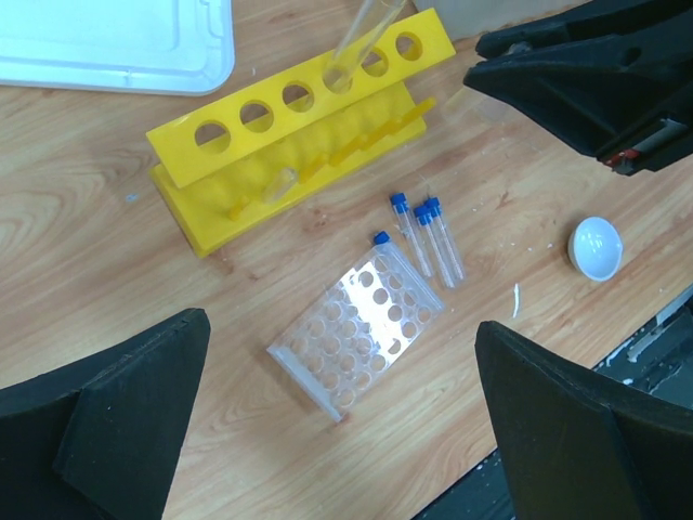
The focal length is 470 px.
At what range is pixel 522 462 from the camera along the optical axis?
10.9 cm

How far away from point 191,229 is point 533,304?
33.6 cm

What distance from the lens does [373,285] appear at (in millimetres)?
392

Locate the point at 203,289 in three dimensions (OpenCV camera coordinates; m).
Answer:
(-0.114, 0.024, 0.368)

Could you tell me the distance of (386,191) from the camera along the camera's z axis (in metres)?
0.427

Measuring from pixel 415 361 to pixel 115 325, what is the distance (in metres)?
0.252

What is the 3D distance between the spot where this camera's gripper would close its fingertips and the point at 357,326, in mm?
235

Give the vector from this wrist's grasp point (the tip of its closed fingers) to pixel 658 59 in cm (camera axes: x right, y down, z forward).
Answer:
(12.1, -9.6, 2.8)

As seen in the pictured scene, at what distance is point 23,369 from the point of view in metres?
0.324

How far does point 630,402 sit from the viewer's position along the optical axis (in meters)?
0.082

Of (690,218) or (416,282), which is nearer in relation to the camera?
(416,282)

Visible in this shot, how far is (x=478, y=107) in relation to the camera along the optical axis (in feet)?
1.530

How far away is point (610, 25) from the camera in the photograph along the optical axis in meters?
0.209

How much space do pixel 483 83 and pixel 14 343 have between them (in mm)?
349

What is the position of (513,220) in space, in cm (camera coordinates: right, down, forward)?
(16.8, -4.0, 47.2)

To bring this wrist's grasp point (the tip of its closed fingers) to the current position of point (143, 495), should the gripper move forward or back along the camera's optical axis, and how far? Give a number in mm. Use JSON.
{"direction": "back", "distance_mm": 45}

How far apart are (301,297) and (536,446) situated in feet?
0.996

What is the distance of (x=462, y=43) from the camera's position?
465mm

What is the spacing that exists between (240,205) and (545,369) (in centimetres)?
29.9

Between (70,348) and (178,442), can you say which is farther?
(70,348)

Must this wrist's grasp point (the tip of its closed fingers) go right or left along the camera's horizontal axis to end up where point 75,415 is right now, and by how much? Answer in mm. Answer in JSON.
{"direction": "left", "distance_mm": 43}

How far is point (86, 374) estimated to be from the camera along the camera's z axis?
0.090 metres

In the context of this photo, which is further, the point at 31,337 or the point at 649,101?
the point at 31,337

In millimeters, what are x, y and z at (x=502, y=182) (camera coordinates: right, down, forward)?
(157, -78, 471)

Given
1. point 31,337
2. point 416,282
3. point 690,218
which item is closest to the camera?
point 31,337

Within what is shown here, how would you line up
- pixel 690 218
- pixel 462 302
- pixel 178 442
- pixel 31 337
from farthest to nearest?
pixel 690 218, pixel 462 302, pixel 31 337, pixel 178 442

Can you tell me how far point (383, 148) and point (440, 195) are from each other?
0.074 meters
